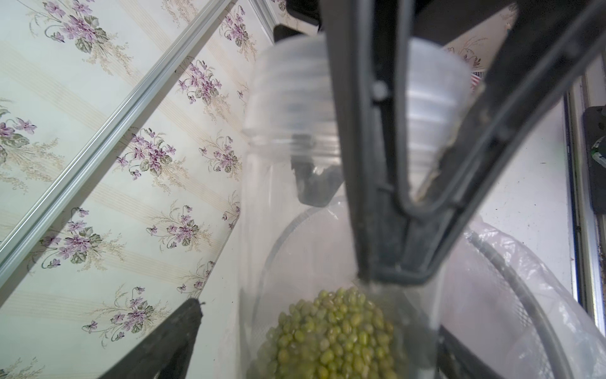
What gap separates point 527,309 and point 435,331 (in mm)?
111

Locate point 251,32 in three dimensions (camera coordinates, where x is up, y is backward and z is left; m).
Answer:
(0.474, -0.696, 0.158)

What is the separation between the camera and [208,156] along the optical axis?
0.629 metres

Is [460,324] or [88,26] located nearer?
[460,324]

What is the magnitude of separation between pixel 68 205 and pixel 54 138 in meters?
0.120

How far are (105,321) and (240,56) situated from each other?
0.737 meters

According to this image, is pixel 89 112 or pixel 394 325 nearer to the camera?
pixel 394 325

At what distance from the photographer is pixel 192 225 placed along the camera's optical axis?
23.75 inches

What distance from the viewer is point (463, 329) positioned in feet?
0.583

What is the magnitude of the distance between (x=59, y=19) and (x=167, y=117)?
0.713ft

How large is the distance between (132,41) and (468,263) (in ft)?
2.225

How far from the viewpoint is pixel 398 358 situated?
0.075 meters

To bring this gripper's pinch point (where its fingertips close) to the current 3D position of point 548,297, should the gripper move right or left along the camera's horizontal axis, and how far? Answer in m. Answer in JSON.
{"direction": "right", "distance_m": 0.144}

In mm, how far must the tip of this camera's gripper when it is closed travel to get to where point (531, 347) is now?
143

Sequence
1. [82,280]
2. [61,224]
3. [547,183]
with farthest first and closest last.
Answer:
[82,280] → [61,224] → [547,183]

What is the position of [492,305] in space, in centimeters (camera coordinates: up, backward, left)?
(-7.9, -15.0, -13.7)

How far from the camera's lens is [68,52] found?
0.395m

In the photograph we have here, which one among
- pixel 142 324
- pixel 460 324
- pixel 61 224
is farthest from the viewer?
pixel 142 324

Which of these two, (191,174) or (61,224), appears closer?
(61,224)

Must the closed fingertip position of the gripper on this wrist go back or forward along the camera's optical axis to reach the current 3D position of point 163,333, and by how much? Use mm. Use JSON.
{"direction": "back", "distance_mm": 24}

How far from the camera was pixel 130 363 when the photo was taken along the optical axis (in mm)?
60

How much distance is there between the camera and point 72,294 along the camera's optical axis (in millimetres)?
421

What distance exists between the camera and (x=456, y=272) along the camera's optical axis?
0.175 m

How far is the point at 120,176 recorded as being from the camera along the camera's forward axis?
472mm

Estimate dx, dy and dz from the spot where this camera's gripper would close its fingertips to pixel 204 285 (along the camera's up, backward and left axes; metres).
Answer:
(-0.227, -0.548, 0.286)

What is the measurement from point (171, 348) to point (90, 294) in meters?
0.564

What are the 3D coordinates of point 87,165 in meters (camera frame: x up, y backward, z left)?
(0.039, -0.409, 0.408)
